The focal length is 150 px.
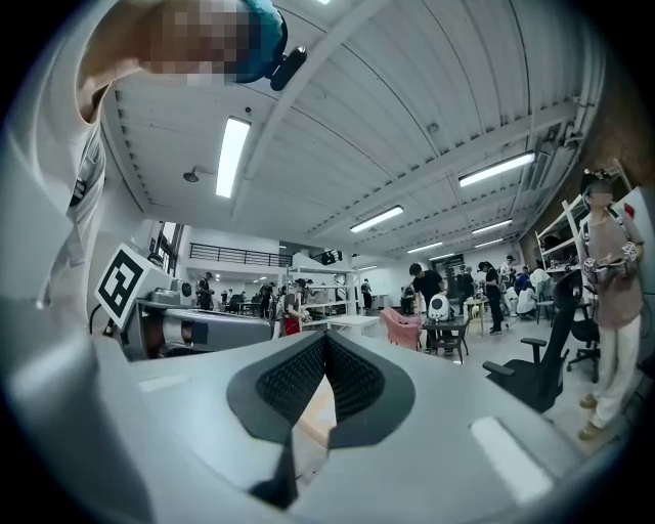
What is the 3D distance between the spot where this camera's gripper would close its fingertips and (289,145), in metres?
2.113

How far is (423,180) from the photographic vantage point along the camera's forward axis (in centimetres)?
194.2

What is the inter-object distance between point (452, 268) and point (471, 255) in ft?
2.642

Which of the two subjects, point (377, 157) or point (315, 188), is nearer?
point (377, 157)

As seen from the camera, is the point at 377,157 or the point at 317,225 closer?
the point at 377,157

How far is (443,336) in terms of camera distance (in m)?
2.020

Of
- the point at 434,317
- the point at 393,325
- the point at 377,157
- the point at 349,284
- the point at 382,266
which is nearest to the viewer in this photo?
the point at 377,157

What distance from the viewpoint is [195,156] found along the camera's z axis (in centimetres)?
145.2

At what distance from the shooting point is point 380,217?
2746 millimetres

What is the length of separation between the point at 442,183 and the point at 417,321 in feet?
8.539

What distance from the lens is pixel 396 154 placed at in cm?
175.4

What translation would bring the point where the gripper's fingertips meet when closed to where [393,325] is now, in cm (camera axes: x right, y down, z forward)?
(118.4, 114.7, 240.1)

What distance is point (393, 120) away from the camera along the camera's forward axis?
1.288 meters

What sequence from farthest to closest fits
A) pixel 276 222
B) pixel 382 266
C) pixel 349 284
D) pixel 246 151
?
pixel 382 266 > pixel 349 284 > pixel 276 222 > pixel 246 151

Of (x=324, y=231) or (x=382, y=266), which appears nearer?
(x=324, y=231)

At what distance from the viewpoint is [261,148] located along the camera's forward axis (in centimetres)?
135.9

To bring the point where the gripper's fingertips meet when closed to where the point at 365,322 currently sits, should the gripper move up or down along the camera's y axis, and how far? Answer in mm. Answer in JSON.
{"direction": "down", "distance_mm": 1000}

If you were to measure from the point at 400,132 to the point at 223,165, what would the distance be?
2004 millimetres

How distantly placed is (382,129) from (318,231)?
2668 mm

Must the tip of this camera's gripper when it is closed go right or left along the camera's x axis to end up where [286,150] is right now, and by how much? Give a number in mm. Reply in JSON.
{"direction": "left", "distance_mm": 504}

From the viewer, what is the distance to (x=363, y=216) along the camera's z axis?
11.336ft

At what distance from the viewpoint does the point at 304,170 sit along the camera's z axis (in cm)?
204.9

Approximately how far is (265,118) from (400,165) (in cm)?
185.7

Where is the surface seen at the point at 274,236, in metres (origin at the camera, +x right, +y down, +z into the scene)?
(-1.345, -0.552, 3.867)

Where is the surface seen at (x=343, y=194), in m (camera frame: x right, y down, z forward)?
(0.291, -1.136, 2.660)

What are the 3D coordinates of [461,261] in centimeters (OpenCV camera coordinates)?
(473.5, 11.2, 450.4)

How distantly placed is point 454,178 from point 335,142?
7.243ft
